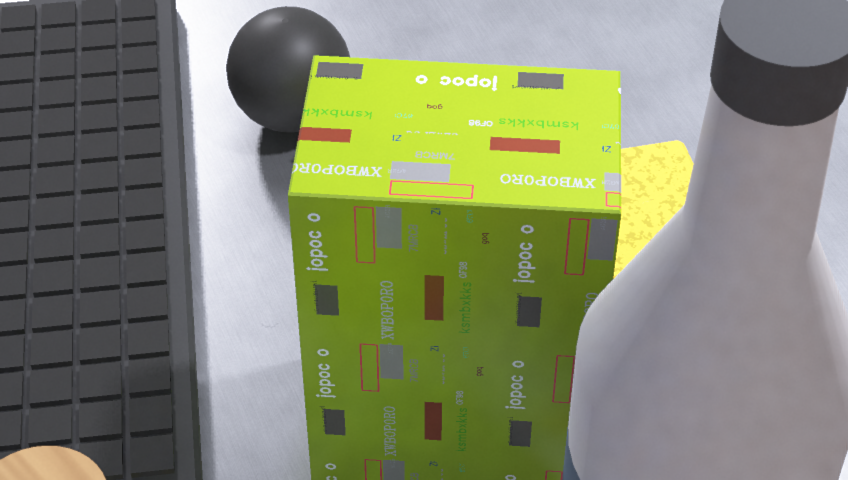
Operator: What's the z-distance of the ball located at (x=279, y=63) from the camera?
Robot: 73.3 centimetres
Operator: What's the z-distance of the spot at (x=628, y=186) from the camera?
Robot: 71.5 centimetres
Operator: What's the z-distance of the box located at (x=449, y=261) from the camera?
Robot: 54.1 centimetres
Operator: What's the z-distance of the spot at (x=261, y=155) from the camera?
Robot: 76.4 centimetres
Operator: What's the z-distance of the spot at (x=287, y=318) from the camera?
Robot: 69.8 centimetres
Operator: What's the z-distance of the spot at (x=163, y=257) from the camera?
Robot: 69.8 centimetres
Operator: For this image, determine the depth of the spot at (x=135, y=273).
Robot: 69.2 centimetres
